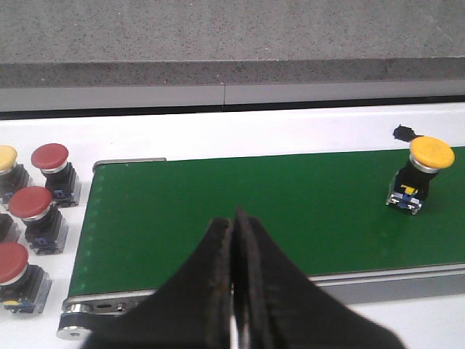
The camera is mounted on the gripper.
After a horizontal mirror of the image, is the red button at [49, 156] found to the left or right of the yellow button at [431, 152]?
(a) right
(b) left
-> a
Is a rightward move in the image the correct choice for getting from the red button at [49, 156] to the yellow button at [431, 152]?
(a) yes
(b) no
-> a
